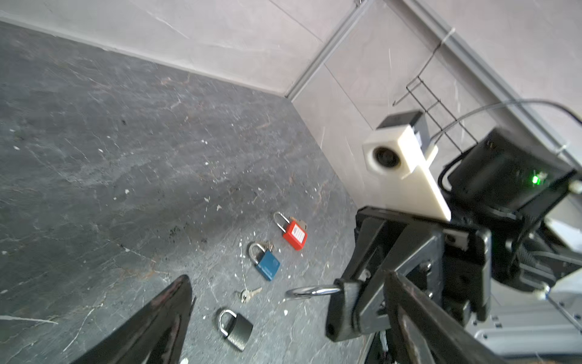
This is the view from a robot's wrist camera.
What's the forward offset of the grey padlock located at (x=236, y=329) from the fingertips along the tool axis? about 0.094 metres
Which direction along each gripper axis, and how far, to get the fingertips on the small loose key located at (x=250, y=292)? 0.061 metres to the left; 0.215 metres down; 0.147 metres forward
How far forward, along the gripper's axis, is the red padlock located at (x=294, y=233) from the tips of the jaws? about 0.267 metres
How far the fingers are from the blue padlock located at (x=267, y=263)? about 0.279 metres
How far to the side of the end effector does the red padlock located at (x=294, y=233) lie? 0.012 metres to the right
